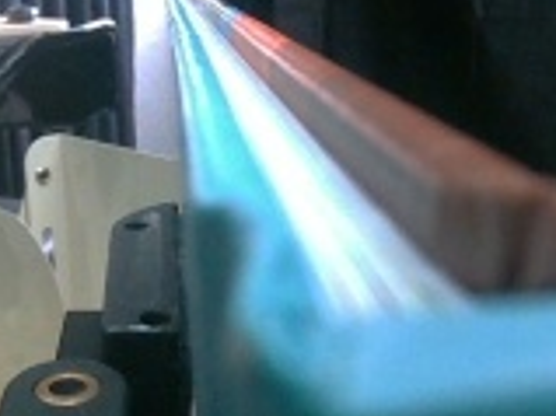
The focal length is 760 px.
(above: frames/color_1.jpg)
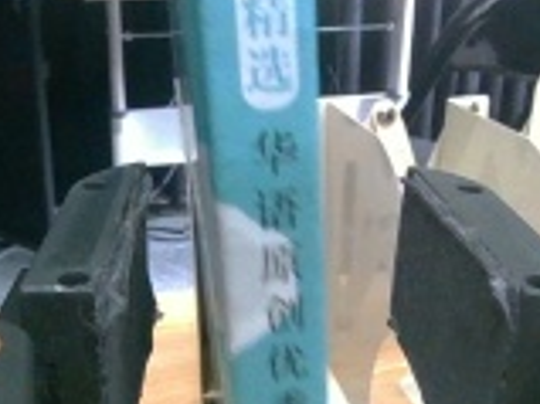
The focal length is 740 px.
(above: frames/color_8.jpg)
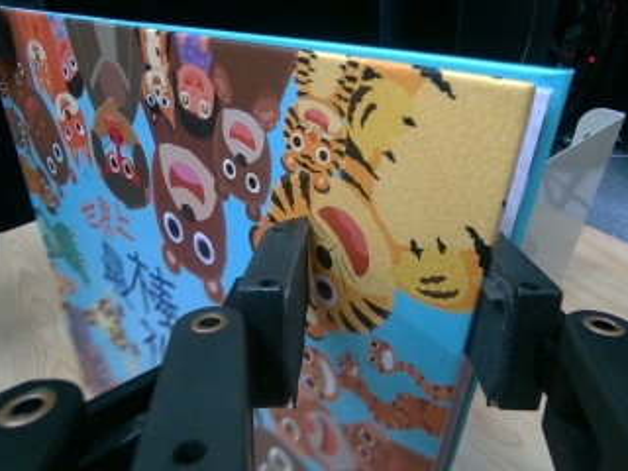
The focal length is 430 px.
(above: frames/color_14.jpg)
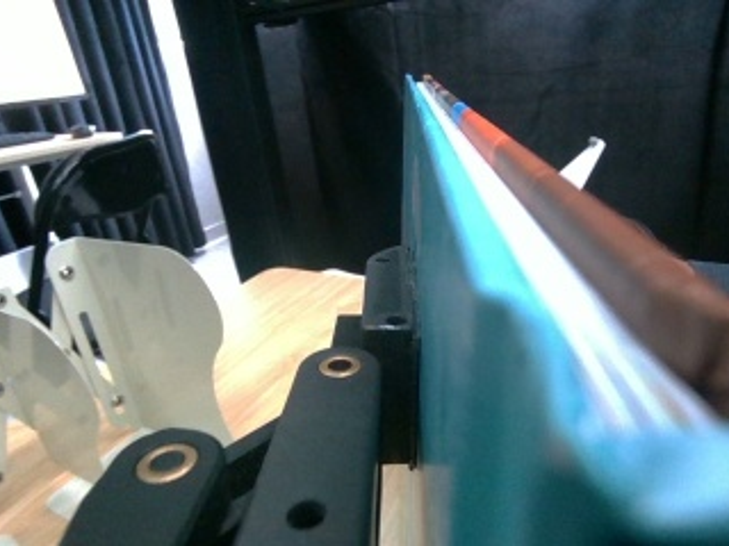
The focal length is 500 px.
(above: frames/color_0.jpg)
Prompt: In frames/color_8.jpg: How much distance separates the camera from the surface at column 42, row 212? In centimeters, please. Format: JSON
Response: {"estimate_cm": 166.0}

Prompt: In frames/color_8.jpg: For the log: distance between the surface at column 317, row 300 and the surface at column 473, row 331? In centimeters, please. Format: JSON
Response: {"estimate_cm": 2.4}

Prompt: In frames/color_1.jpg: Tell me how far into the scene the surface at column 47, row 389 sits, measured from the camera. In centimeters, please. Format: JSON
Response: {"estimate_cm": 7.7}

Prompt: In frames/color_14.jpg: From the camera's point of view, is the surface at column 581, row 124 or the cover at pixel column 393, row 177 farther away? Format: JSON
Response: {"estimate": "surface at column 581, row 124"}

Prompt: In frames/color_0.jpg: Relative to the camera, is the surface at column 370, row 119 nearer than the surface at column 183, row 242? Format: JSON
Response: {"estimate": true}

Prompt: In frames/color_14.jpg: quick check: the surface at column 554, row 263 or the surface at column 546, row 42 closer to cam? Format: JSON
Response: {"estimate": "surface at column 554, row 263"}

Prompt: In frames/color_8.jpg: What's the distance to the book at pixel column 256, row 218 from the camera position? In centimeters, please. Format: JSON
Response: {"estimate_cm": 6.1}

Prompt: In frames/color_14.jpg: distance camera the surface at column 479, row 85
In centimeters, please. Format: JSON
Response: {"estimate_cm": 7.0}

